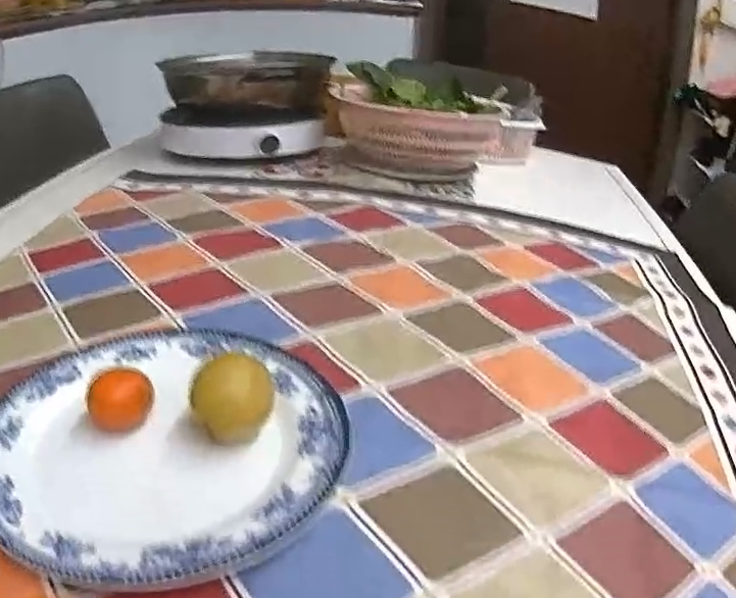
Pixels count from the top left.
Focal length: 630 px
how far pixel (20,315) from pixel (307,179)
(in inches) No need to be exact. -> 17 inches.
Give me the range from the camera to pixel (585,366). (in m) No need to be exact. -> 0.46 meters.
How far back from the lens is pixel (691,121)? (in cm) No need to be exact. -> 201 centimeters.
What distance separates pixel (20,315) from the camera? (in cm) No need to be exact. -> 46 centimeters.
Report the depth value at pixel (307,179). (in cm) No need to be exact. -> 82 centimeters.
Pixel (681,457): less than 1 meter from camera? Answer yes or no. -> Yes.
